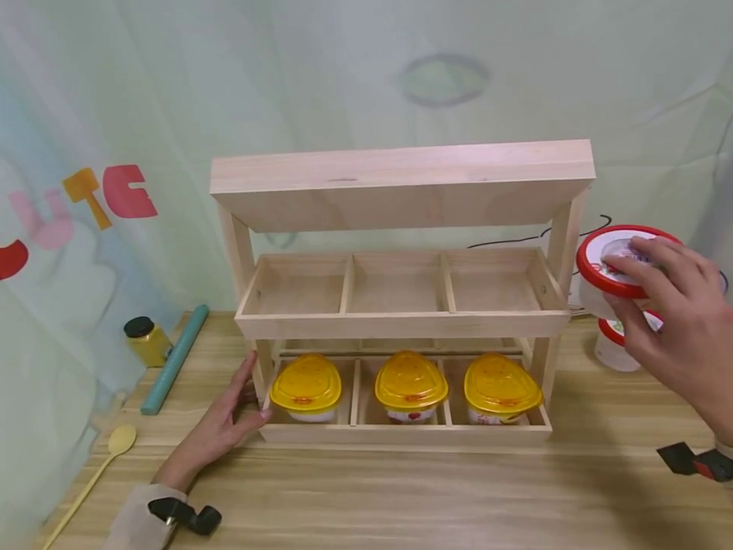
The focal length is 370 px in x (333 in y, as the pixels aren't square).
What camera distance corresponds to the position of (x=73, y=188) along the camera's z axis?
49.6 centimetres

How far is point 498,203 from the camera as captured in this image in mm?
441

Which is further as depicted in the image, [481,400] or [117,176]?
[117,176]

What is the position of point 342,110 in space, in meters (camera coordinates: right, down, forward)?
(-0.032, -0.243, 0.495)

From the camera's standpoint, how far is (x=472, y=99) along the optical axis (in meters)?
0.49

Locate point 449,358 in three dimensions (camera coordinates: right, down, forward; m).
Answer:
(0.130, 0.146, 0.589)

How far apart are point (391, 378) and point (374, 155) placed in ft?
1.02

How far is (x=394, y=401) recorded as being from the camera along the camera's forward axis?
1.568 ft

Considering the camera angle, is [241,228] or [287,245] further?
[287,245]

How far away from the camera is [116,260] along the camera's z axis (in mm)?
582

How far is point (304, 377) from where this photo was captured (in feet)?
1.66

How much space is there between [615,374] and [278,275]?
1.855ft

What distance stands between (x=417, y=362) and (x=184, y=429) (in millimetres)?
374

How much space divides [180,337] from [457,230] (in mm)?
541

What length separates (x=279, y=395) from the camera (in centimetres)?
48.4

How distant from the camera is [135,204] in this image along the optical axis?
590mm

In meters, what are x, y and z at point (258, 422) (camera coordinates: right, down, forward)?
(-0.146, 0.220, 0.501)

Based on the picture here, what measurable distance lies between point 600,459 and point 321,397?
14.63 inches

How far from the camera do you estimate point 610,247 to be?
39.8 centimetres

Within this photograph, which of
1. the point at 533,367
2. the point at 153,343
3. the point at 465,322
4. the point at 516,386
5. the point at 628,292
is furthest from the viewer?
the point at 153,343

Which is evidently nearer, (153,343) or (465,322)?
(465,322)

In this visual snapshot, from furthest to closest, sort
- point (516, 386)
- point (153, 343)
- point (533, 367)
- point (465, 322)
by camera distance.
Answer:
point (153, 343) > point (533, 367) > point (516, 386) > point (465, 322)

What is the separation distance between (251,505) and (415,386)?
0.874 ft
